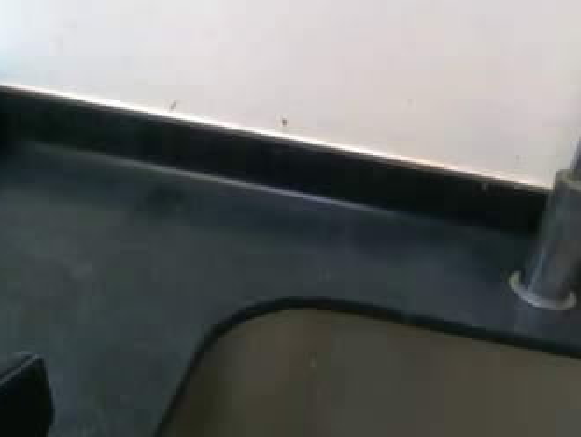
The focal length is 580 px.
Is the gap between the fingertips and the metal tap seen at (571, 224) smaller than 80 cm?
Yes.
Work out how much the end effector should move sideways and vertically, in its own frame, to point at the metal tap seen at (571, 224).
Right by 16.0 cm / down by 12.6 cm.
